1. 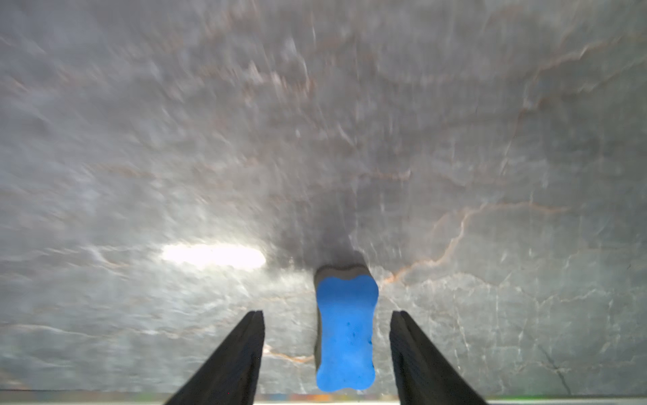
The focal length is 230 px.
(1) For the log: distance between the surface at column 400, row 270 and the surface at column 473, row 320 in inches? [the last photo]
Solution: 3.0 inches
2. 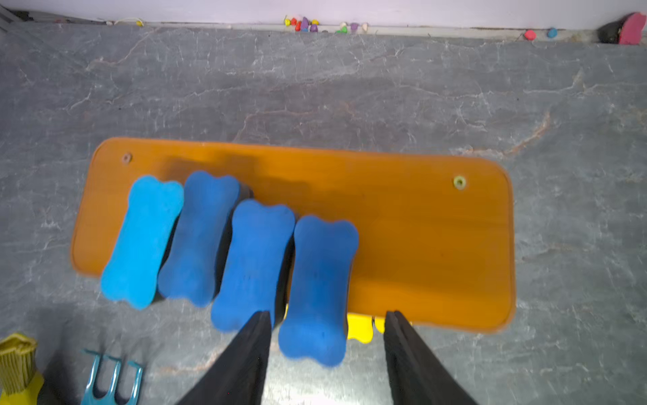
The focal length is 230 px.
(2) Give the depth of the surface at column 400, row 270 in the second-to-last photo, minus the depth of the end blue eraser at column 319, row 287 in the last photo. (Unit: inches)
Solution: 1.6 inches
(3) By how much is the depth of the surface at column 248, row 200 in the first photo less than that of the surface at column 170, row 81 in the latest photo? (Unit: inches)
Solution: 8.2 inches
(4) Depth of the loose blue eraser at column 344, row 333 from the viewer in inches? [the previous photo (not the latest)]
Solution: 5.4 inches
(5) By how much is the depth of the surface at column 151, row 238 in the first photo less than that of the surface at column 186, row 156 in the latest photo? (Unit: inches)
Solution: 1.0 inches
